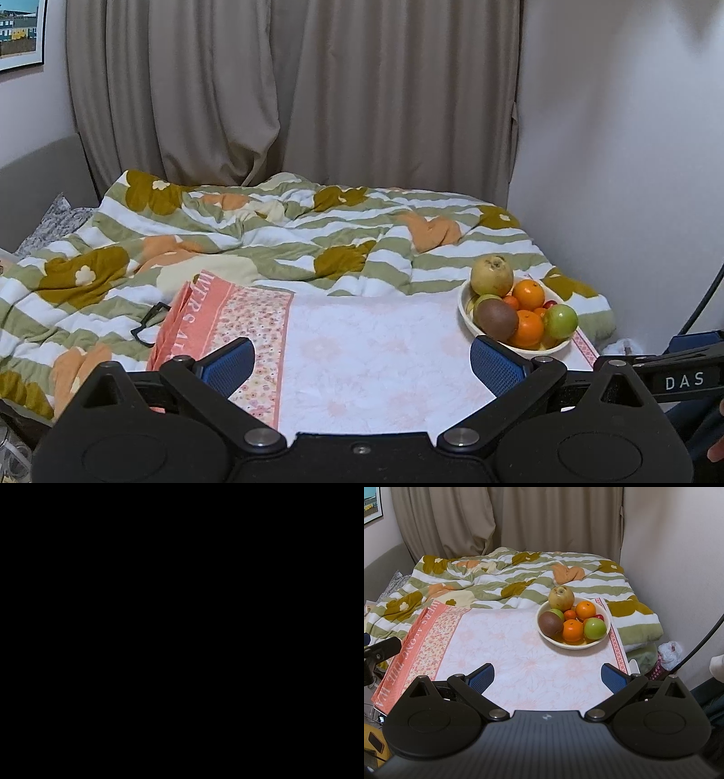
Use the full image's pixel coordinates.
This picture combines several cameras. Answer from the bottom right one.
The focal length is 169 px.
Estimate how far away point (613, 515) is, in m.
1.134
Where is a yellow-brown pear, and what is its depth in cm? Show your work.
Location: (561, 598)
Endpoints: (549, 594), (573, 602)
Size in pixels = sqrt((573 - 549)^2 + (602 - 594)^2) = 25 px
True size ≈ 7.0 cm
Depth = focal length * true size / size in pixels = 169 * 7.0 / 25 = 47.3 cm
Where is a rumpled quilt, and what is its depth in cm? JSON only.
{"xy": [490, 577], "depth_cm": 99.6}
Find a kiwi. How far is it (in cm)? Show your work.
Location: (550, 624)
Endpoints: (541, 631), (558, 616)
Size in pixels = sqrt((558 - 541)^2 + (631 - 616)^2) = 23 px
True size ≈ 5.1 cm
Depth = focal length * true size / size in pixels = 169 * 5.1 / 23 = 37.5 cm
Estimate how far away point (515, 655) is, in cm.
39.7
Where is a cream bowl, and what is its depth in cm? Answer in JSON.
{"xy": [606, 615], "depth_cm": 44.3}
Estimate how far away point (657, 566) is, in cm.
80.8
